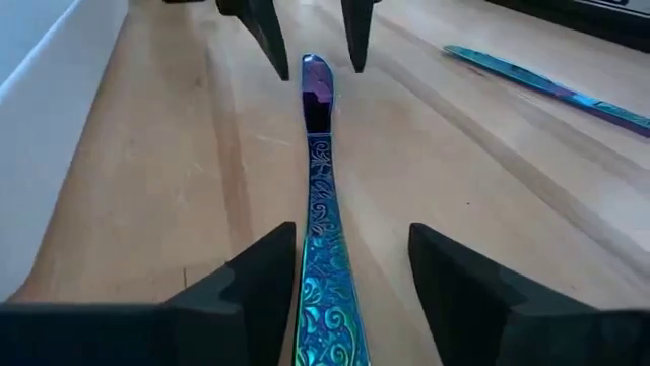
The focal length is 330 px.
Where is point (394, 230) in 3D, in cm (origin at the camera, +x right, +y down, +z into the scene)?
(2.5, 1.6, 11.3)

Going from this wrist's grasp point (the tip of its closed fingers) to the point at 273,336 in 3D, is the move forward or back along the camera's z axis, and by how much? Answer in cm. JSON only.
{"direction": "back", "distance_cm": 3.3}

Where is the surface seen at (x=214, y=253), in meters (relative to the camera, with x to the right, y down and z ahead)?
(-0.033, 0.021, 0.101)

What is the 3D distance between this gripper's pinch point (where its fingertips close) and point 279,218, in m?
0.026

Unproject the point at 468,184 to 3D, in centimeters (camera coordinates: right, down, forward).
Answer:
(5.8, 0.0, 13.1)

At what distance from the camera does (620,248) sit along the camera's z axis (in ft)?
0.369

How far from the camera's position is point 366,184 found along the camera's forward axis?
129mm

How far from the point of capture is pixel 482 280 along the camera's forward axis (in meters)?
0.068

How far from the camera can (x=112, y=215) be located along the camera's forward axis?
0.365 feet

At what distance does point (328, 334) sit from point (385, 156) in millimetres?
86

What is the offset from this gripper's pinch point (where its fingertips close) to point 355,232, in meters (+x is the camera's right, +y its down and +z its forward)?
(0.001, -0.002, 0.002)

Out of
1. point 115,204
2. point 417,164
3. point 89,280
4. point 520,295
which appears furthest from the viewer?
point 417,164

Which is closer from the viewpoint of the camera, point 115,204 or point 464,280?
point 464,280

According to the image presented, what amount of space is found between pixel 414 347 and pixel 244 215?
6.6cm

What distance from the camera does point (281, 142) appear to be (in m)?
0.147

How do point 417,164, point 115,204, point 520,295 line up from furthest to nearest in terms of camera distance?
point 417,164 → point 115,204 → point 520,295

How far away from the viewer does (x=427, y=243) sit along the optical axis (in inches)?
3.56

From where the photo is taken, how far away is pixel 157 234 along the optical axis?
106mm

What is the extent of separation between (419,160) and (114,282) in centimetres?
11.8

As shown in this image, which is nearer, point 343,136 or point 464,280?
point 464,280

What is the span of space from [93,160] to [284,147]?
7.7 centimetres

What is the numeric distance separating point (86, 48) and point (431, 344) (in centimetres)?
20.4

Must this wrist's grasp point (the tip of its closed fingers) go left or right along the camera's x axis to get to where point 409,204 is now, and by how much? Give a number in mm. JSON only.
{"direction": "right", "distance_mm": 22}

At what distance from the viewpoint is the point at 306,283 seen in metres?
0.086

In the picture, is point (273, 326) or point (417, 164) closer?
point (273, 326)

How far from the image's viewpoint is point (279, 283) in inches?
3.24

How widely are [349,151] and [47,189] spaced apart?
0.369 feet
